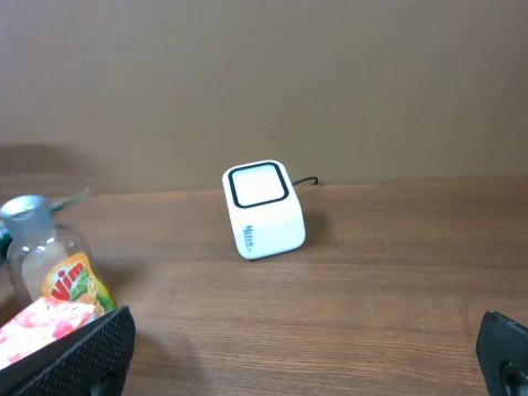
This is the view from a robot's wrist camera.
**To push the white scanner away from the gripper, which side of it should your hand go on, right or left, as seen from the camera?**
right

**A curtain drawn across the picture starting from the left side would cover which first, the bottle at (x=48, y=256) or the white scanner?**
the bottle

**Treating the picture as a map oriented with north at the top, which is further south: the bottle at (x=48, y=256) or the white scanner?**
the bottle

**In pixel coordinates with the origin at the top-left and y increasing downward, which has the smaller y value: the bottle at (x=48, y=256) or the white scanner?**
the white scanner

